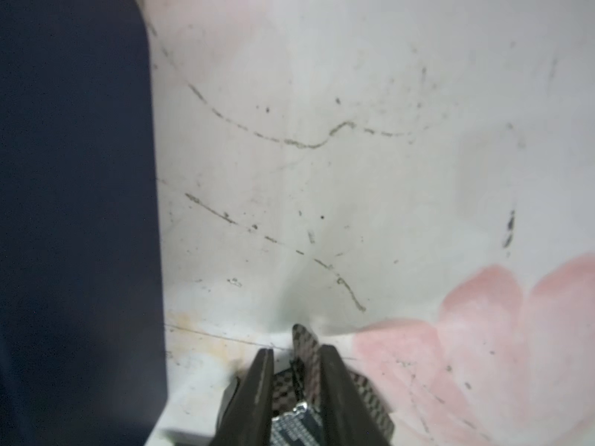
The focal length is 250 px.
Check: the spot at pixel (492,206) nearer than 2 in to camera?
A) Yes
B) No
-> B)
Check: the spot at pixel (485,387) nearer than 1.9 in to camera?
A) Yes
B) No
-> B)
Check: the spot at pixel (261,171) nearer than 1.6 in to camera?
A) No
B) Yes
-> A)
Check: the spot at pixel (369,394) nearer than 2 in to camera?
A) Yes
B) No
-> B)
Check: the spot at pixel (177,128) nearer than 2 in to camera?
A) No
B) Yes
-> A)
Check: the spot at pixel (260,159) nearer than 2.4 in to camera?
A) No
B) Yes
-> A)
